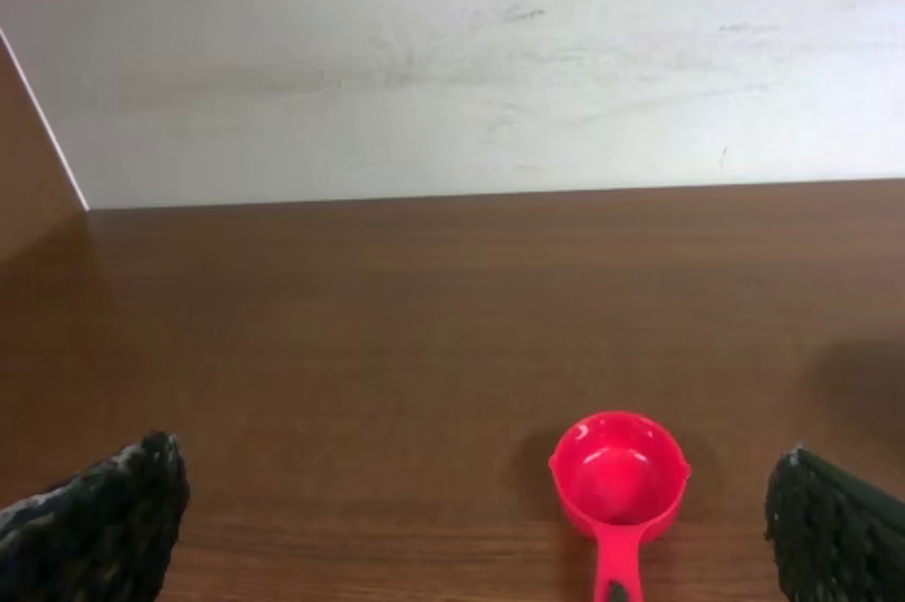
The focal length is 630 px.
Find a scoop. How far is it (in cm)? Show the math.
Location: (622, 468)
Edges: (571, 522), (684, 485)
Size in pixels = sqrt((684 - 571)^2 + (522 - 485)^2) = 119 px
Actual size: about 5.2 cm
Depth = focal length * actual size / size in pixels = 630 * 5.2 / 119 = 27.5 cm
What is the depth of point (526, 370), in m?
0.387
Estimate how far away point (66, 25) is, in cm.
60.3
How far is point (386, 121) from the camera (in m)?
0.616
